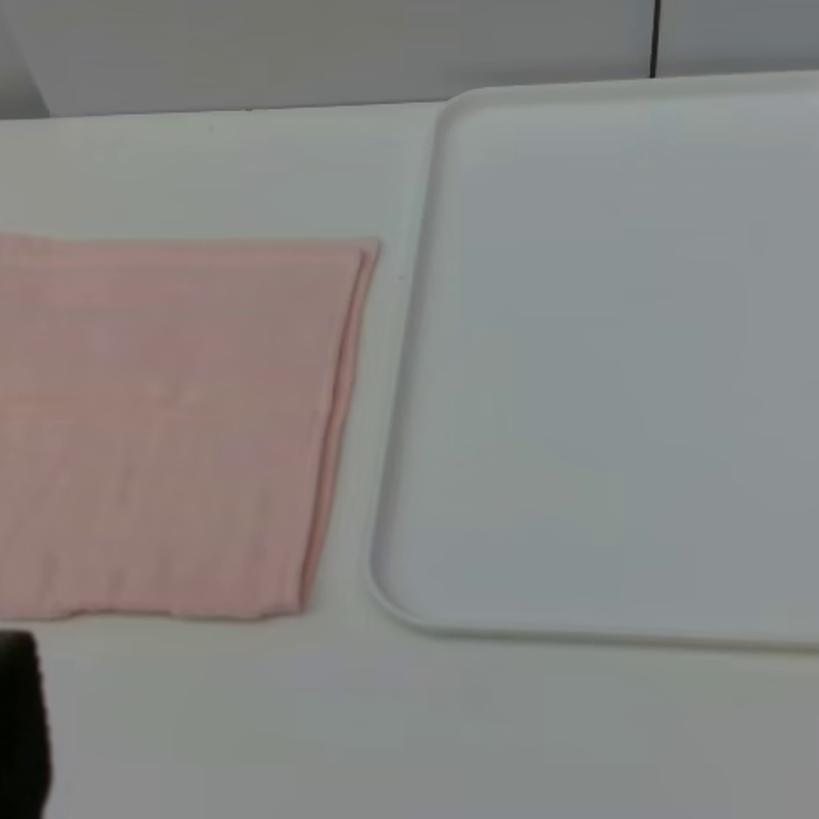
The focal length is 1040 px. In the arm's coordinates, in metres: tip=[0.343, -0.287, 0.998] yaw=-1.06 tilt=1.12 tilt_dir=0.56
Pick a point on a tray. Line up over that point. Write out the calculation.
Tray: pixel (662, 342)
Going straight down, the gripper lands: below the picture
Error right in the picture: about 0.114 m
Error up in the picture: about 0.310 m
Picture right, in the arm's axes = (cos(yaw), sin(yaw)) = (cos(-1.06), sin(-1.06)) = (0.489, -0.872)
Picture up, in the arm's axes = (-sin(yaw), cos(yaw)) = (0.872, 0.489)
Move = error right * picture right + error up * picture up = 0.114 * (0.489, -0.872) + 0.310 * (0.872, 0.489) = (0.326, 0.052) m
Goal = tip + move = (0.343, -0.287) + (0.326, 0.052) = (0.669, -0.235) m
Length of the move = sqrt(0.326^2 + 0.052^2) = 0.330 m
Lined up before the move (within 0.02 m)? 0.330 >= 0.02, so no
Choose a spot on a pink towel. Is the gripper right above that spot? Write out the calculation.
Pink towel: pixel (116, 418)
Going straight down, the gripper lands: below the picture
Error right in the picture: about -0.156 m
Error up in the picture: about 0.281 m
Picture right, in the arm's axes = (cos(yaw), sin(yaw)) = (cos(-1.06), sin(-1.06)) = (0.489, -0.872)
Picture up, in the arm's axes = (-sin(yaw), cos(yaw)) = (0.872, 0.489)
Move = error right * picture right + error up * picture up = -0.156 * (0.489, -0.872) + 0.281 * (0.872, 0.489) = (0.169, 0.273) m
Goal = tip + move = (0.343, -0.287) + (0.169, 0.273) = (0.512, -0.014) m
Length of the move = sqrt(0.169^2 + 0.273^2) = 0.321 m
Lined up (within 0.02 m)? 0.321 >= 0.02, so no
